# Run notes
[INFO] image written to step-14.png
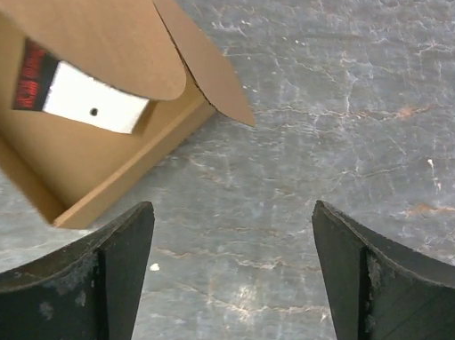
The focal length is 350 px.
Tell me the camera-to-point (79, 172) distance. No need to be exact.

33 cm.

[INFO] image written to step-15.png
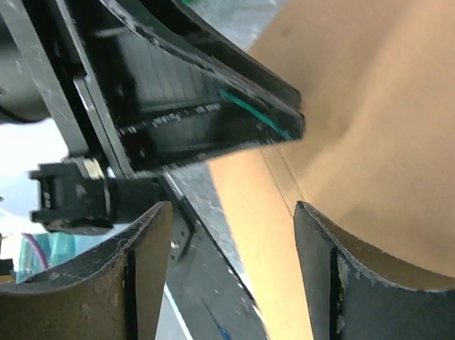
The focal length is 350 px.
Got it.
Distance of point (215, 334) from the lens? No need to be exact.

37 cm.

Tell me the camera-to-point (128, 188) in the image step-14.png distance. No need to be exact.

31 cm.

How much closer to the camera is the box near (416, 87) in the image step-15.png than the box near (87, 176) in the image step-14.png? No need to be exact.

18 cm.

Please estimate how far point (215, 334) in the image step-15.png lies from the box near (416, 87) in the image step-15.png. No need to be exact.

32 cm.

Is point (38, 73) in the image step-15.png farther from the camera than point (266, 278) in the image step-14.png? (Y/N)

N.

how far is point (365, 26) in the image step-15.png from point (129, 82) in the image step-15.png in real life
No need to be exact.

12 cm.

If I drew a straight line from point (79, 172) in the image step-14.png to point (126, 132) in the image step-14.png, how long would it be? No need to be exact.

6 cm.

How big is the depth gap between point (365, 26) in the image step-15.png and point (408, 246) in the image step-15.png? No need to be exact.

3 cm.

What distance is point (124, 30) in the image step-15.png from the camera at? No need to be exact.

13 cm.

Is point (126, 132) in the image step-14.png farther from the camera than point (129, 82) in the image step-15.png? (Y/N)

Y.

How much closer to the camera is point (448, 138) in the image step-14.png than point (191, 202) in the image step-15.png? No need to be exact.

7 cm.

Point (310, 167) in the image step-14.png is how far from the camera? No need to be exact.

34 cm.

